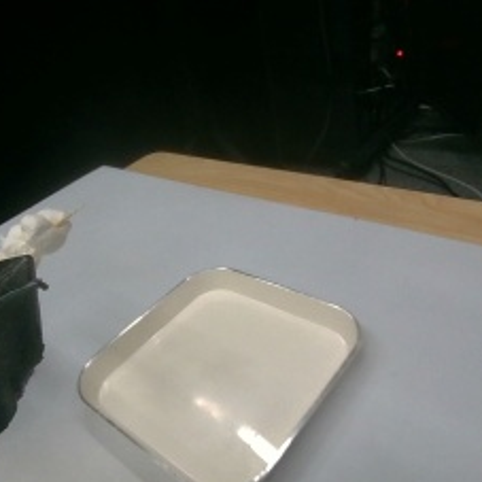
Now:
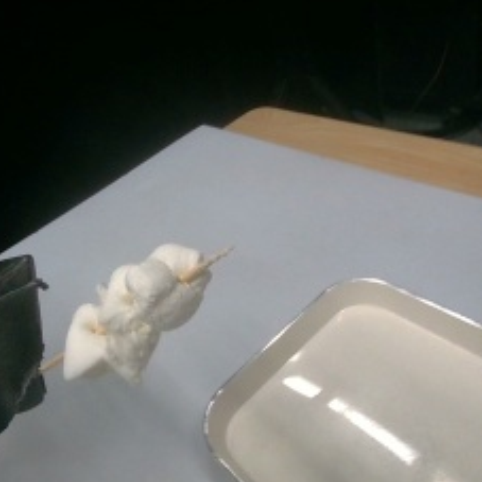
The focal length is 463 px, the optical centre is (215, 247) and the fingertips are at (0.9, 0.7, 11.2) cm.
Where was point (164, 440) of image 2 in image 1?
[47, 392]
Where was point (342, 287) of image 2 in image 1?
[200, 276]
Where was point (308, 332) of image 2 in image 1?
[172, 312]
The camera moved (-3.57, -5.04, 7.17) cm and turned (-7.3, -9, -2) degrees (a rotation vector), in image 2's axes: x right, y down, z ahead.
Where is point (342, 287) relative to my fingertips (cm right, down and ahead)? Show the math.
Same point in image 1: (200, 276)
Lens distortion: small
Without the rotation = (200, 276) rotated by (7.3, 9, 2) degrees = (273, 218)
Parallax in x = 273 − 342 = -69 px
Pixels from centre = 273 − 215 = 58 px
Depth = (focal length × move right − pixels from centre × move ahead) / parallax = (463 × (-3.57) − 58 × 7.17) / (-69) = (-1652.91 − 415.86) / (-69) = -2068.77 / (-69) = 30.0 cm
Right of the camera = (x − centre x) × depth / focal length = (342 − 215) × 30.0 / 463 = 8.2 cm
Down from the camera = (y − centre y) × depth / focal length = (287 − 247) × 30.0 / 463 = 2.6 cm
Offset = (right, down, depth) − fingertips = (8.2, 2.6, 30.0) − (0.9, 0.7, 11.2) = (7.3, 1.9, 18.8) cm
Would closing now pinch that exact spot? no
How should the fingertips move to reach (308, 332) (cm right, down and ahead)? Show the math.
Same point in image 1: (172, 312)
Lens distortion: small
Without the rotation = (172, 312) rotated by (7.3, 9, 2) degrees = (244, 252)
Parallax in y = 252 − 332 = -80 px
Pixels from centre = 252 − 247 = 5 px
Depth = (focal length × move down − pixels from centre × move ahead) / parallax = (463 × (-5.04) − 5 × 7.17) / (-80) = (-2333.52 − 35.85) / (-80) = -2369.37 / (-80) = 29.6 cm
Right of the camera = (x − centre x) × depth / focal length = (308 − 215) × 29.6 / 463 = 5.9 cm
Down from the camera = (y − centre y) × depth / focal length = (332 − 247) × 29.6 / 463 = 5.4 cm
Offset = (right, down, depth) − fingertips = (5.9, 5.4, 29.6) − (0.9, 0.7, 11.2) = (5.0, 4.7, 18.4) cm
Would closing now pinch that exact spot? no
